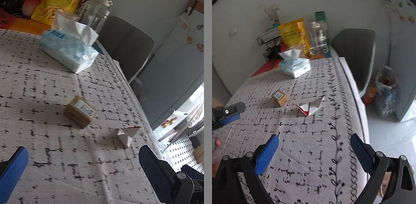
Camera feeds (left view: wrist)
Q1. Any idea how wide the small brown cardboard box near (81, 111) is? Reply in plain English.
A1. I'd estimate 0.047 metres.

